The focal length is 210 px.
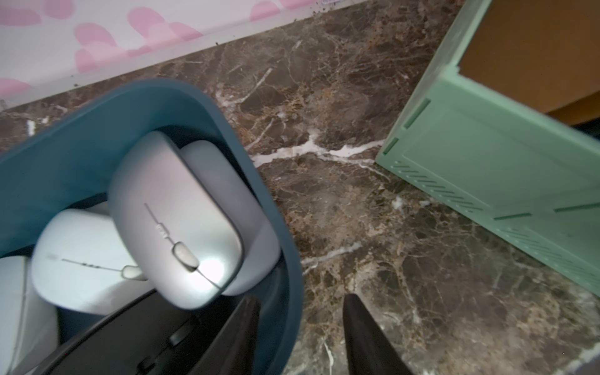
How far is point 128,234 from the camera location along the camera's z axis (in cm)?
11.6

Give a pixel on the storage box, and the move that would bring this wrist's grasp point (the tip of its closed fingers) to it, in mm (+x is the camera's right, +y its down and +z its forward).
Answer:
(81, 130), offset (-126, -82, 27)

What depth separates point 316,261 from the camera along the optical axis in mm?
156

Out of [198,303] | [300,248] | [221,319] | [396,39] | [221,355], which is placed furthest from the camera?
[396,39]

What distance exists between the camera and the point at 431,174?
0.454 feet

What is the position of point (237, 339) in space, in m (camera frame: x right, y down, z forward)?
(-0.020, 0.046, 0.069)

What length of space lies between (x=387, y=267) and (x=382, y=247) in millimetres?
13

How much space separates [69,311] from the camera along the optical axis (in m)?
0.141

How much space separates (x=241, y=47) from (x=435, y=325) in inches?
10.56

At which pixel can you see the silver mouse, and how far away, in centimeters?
(175, 220), 11.2 centimeters

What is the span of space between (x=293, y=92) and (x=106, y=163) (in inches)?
5.85

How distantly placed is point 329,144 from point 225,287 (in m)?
0.123

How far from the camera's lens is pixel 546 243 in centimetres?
12.6

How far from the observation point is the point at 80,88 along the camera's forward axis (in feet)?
0.682

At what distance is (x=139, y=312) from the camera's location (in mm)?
110

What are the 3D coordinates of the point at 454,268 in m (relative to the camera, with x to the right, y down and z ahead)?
(0.111, 0.053, 0.148)

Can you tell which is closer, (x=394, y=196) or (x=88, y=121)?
(x=88, y=121)

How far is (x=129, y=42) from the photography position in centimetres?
21.9

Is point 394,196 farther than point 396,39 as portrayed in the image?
No
